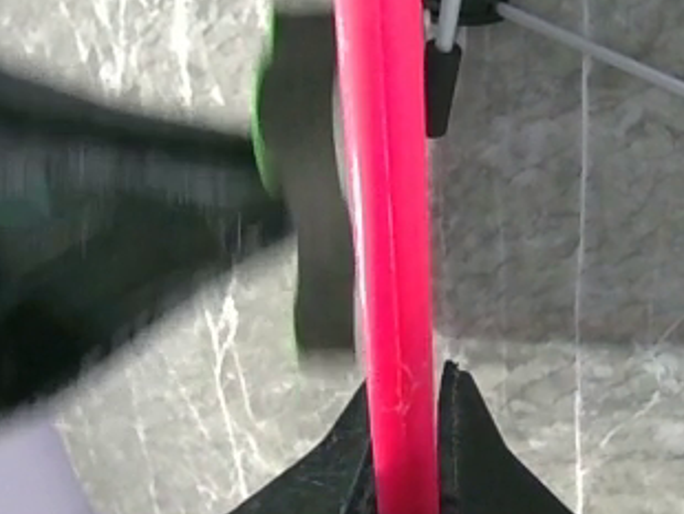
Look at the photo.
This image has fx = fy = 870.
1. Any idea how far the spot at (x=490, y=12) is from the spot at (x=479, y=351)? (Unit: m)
0.161
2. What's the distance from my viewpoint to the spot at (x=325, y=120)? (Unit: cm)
14.8
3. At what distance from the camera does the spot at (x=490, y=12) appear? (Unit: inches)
13.3
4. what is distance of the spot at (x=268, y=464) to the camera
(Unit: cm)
60.3
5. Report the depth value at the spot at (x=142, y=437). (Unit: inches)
29.0
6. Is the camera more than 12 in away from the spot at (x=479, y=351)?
yes
